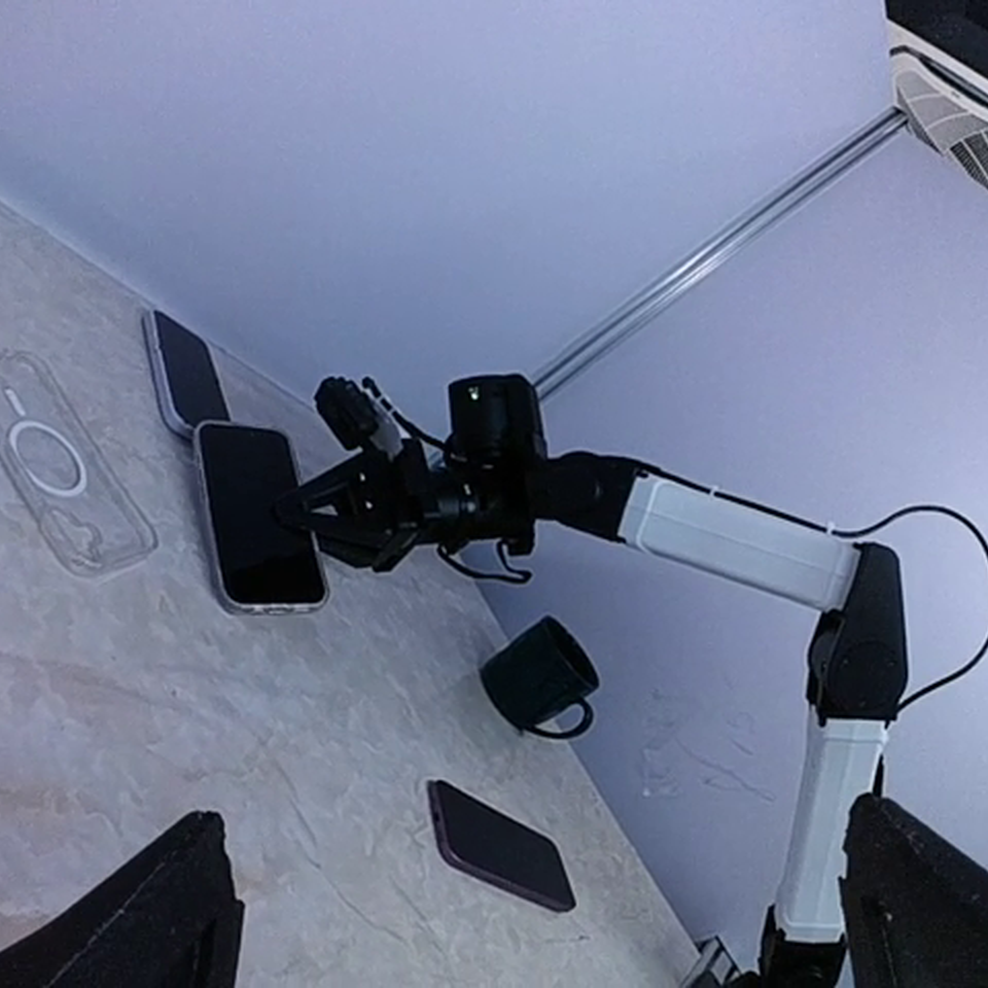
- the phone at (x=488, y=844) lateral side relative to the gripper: Left
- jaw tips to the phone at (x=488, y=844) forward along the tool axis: 25.1 cm
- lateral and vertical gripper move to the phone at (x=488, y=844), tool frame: Left 2.8 cm / down 33.8 cm
